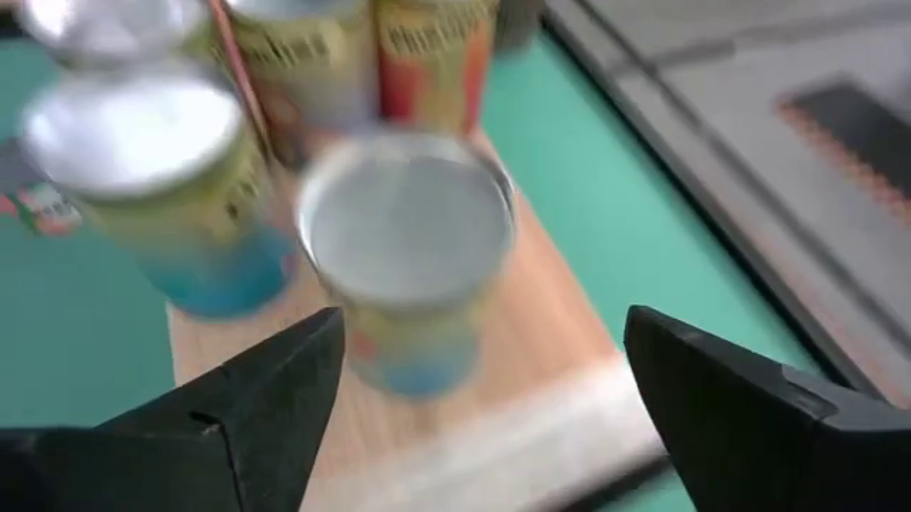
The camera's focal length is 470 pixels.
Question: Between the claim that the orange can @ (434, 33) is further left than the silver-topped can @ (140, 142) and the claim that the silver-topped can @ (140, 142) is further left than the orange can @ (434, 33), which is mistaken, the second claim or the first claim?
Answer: The first claim.

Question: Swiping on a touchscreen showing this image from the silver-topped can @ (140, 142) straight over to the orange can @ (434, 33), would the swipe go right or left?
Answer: Right.

